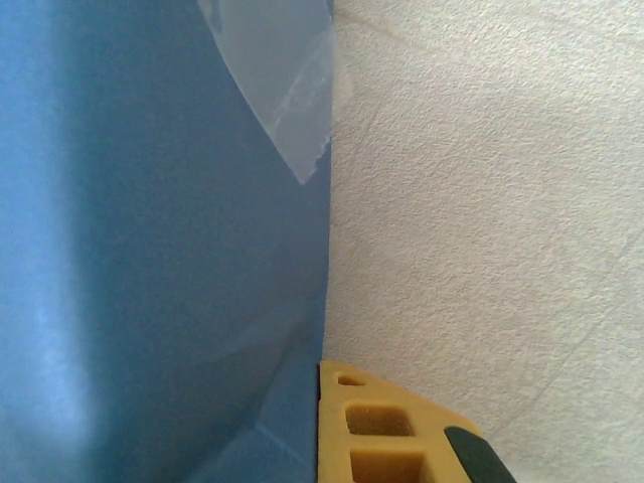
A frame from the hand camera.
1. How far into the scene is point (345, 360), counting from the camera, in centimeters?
9.9 centimeters from the camera.
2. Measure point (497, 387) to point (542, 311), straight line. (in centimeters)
approx 2.0 centimeters
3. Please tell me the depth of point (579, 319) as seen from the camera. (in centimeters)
8.3 centimeters.
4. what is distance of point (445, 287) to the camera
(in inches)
I'd say 3.5 inches.
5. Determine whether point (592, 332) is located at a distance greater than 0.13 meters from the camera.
no
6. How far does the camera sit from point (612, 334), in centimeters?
I'd say 8.2 centimeters.
